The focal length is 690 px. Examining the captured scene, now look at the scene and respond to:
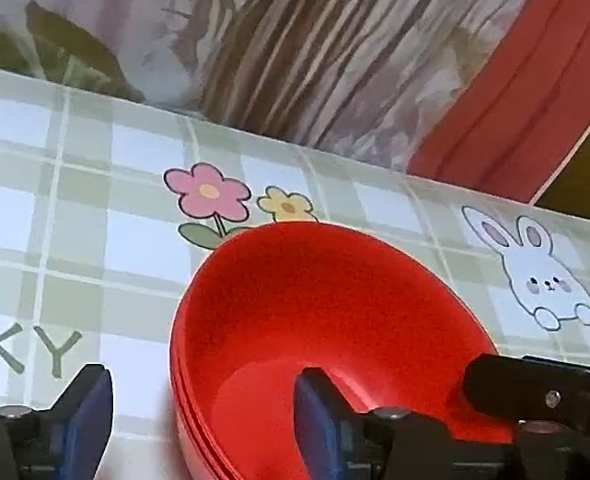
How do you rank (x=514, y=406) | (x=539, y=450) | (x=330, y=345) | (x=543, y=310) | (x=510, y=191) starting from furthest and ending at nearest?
(x=510, y=191)
(x=543, y=310)
(x=330, y=345)
(x=514, y=406)
(x=539, y=450)

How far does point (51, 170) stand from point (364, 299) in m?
0.136

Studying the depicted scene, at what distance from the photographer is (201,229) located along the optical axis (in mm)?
283

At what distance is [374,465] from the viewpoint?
0.098 meters

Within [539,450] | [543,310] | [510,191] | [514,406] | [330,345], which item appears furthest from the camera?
[510,191]

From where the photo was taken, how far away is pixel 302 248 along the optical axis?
0.721 ft

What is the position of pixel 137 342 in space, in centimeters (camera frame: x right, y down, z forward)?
(-5.2, 3.5, 22.7)

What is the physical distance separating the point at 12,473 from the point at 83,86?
1.032ft

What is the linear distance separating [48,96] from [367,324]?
186 millimetres

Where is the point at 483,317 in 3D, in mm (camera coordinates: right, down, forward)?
(92, 38, 326)

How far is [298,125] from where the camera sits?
15.92 inches

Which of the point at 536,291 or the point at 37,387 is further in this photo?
the point at 536,291

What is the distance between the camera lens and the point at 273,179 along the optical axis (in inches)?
13.14

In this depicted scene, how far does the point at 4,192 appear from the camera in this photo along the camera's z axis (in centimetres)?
24.9

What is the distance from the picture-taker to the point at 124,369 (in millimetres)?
217

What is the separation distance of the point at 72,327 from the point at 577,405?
157mm

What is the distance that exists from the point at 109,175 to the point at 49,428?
0.198 meters

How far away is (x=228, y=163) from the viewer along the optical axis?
32.7cm

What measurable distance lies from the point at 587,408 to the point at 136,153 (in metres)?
0.218

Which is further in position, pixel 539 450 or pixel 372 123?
pixel 372 123

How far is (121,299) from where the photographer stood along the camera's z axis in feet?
0.780

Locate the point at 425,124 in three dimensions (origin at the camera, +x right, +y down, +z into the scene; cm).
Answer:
(7.9, -6.8, 40.7)

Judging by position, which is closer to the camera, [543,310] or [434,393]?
[434,393]
